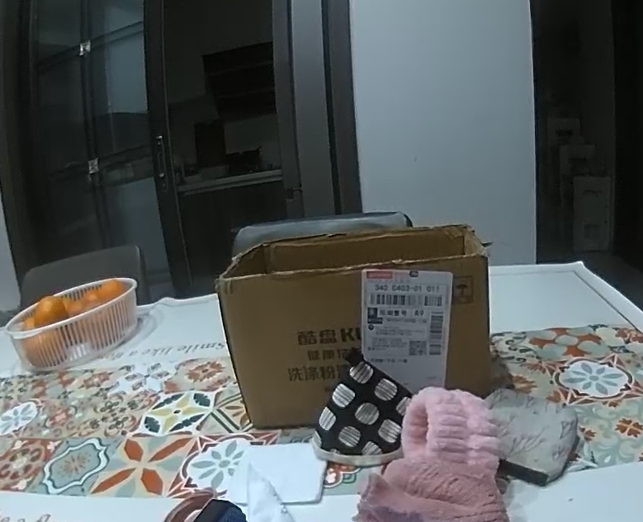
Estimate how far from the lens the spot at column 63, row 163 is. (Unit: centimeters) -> 196.3 cm
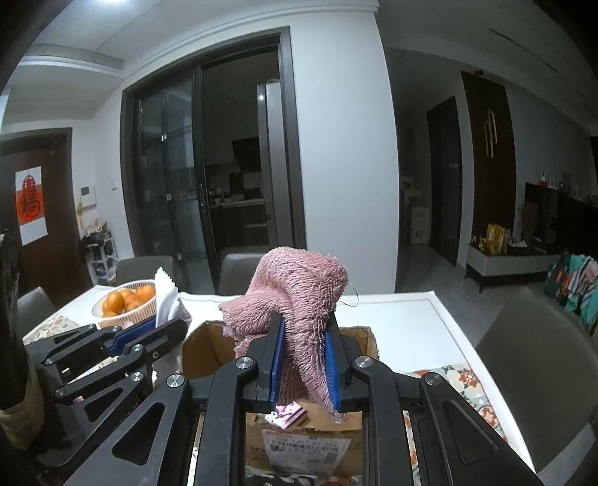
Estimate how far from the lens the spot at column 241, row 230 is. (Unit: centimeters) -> 348.4 cm
